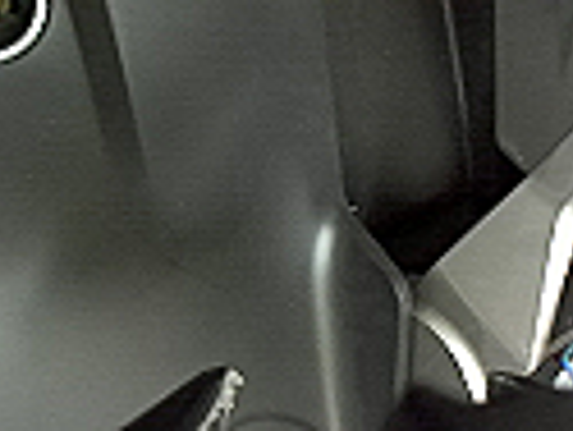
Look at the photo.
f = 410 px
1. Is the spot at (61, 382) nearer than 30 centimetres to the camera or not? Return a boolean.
true
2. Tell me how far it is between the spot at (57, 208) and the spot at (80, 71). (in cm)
5.8
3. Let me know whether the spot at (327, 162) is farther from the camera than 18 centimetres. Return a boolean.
true
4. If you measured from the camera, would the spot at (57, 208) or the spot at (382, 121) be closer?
spot at (57, 208)
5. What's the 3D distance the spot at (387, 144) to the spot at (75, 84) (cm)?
23.3
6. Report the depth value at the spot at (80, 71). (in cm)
17.0
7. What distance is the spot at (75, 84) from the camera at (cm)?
17.0
